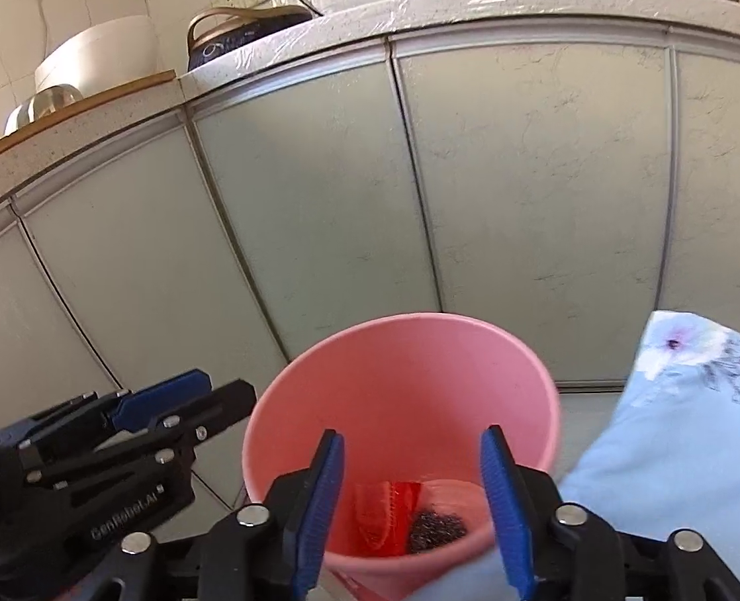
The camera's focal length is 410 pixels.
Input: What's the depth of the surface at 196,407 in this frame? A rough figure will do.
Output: Close to 6 inches.
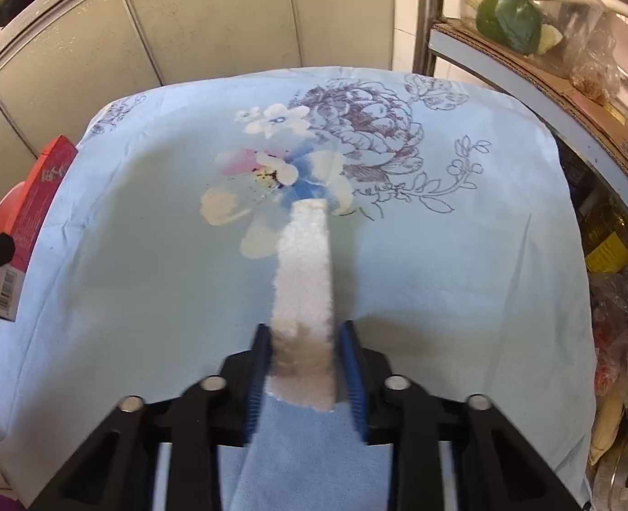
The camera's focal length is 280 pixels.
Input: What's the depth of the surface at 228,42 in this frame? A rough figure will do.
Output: Close to 21 inches.
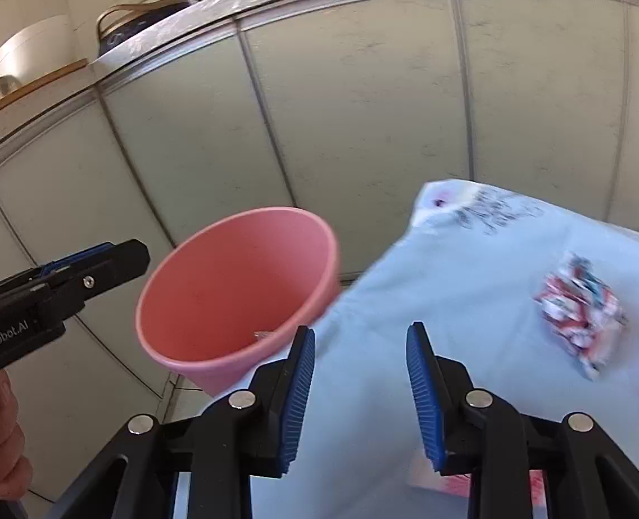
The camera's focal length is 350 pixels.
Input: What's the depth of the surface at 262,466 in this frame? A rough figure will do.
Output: Close to 3 inches.
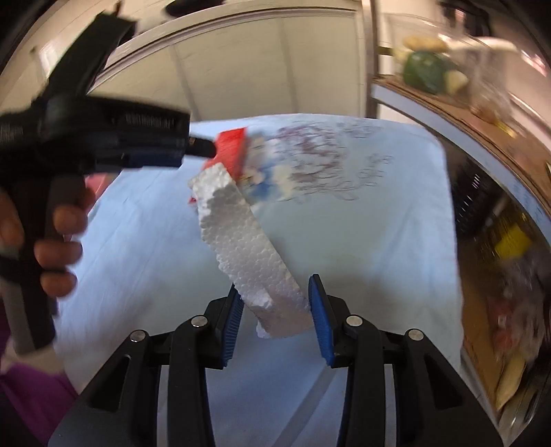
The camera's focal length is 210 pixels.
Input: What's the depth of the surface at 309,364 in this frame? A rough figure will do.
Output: Close to 5 inches.
